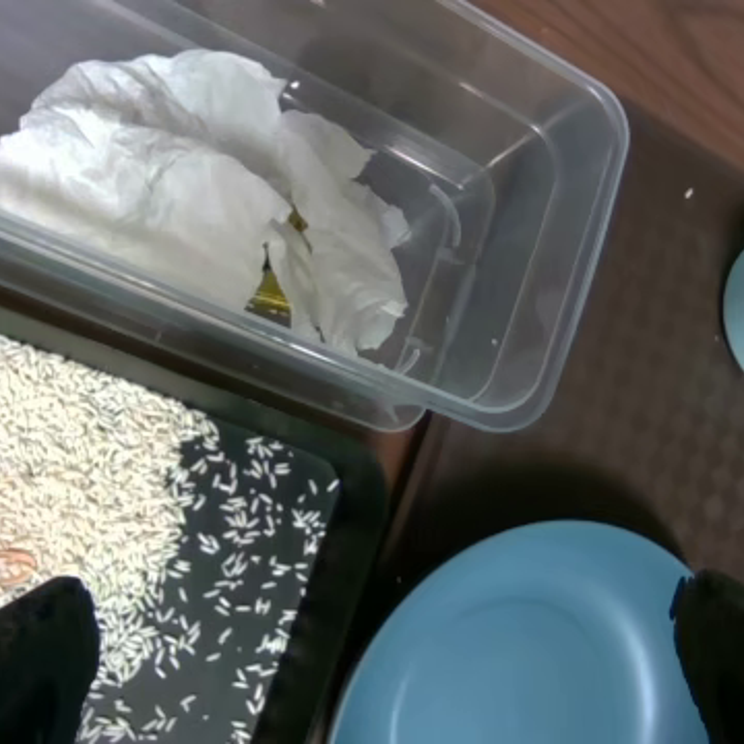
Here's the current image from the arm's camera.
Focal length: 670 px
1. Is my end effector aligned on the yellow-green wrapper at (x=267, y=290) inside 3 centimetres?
No.
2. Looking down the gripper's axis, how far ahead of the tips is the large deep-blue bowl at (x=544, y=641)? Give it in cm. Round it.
16 centimetres.
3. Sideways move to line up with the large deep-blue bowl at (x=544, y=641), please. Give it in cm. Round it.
8 centimetres to the right.
